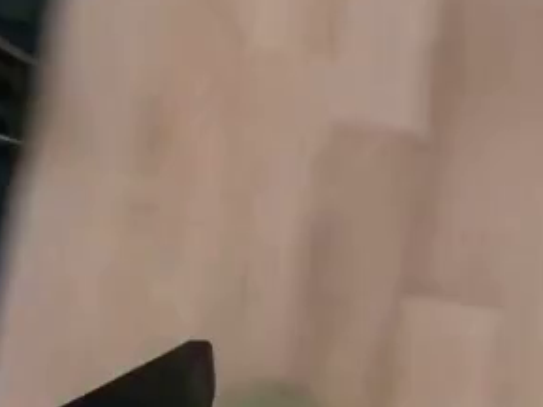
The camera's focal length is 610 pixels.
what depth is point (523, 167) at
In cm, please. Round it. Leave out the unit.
27

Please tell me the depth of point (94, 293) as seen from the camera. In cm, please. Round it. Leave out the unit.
31

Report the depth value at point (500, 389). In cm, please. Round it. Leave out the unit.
25

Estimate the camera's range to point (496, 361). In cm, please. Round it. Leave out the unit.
26

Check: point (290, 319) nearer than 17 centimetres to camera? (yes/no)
no

